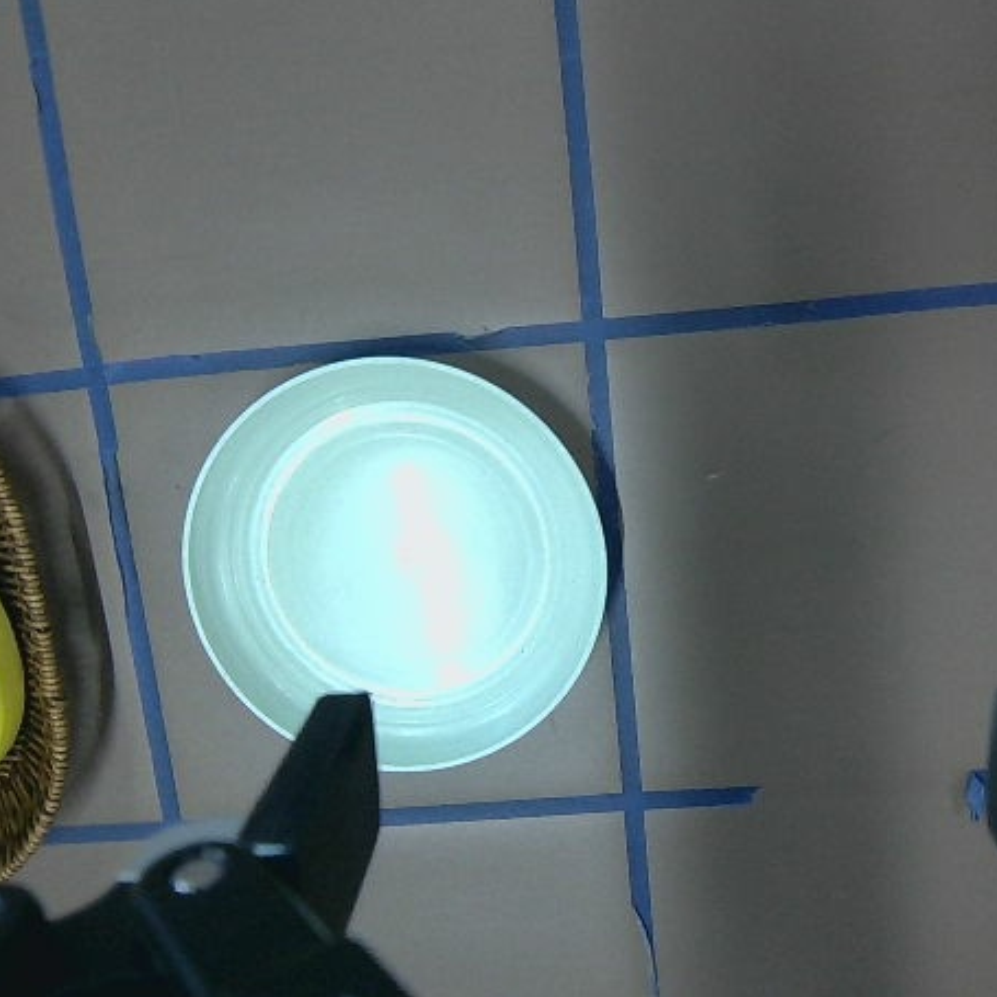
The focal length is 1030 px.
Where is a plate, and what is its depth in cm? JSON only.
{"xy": [393, 542], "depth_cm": 48.5}
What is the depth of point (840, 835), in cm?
51.4
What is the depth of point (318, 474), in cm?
47.7
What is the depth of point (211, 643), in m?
0.478
